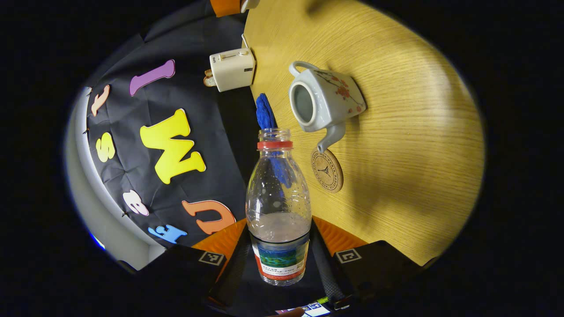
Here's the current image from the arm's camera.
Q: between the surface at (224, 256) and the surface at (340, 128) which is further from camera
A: surface at (340, 128)
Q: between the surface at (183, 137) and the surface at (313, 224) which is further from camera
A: surface at (183, 137)
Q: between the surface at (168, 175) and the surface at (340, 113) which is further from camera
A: surface at (168, 175)
